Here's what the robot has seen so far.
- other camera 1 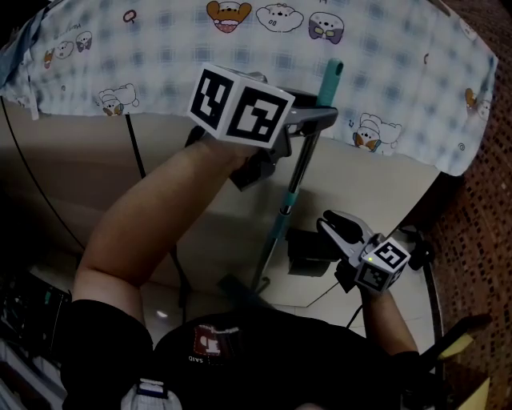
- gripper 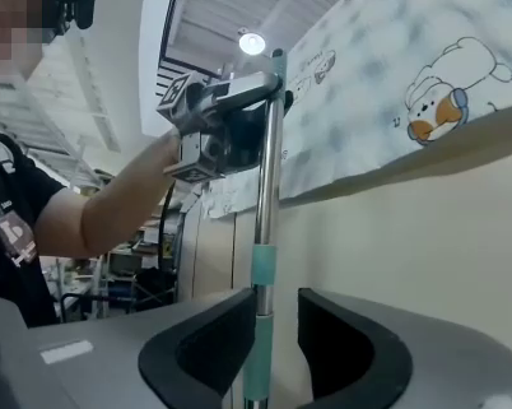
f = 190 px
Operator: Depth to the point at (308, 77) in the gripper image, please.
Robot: Relative to the camera, the point at (308, 77) in the gripper image sits at a depth of 0.340 m.
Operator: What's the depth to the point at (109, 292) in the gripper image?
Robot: The point at (109, 292) in the gripper image lies at roughly 2.559 m from the camera.
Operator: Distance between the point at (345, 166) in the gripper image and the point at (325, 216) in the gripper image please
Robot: From the point at (345, 166) in the gripper image to the point at (325, 216) in the gripper image it is 0.082 m.
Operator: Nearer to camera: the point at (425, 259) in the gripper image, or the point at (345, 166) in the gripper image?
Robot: Of the point at (345, 166) in the gripper image and the point at (425, 259) in the gripper image, the one nearer the lens is the point at (425, 259) in the gripper image.
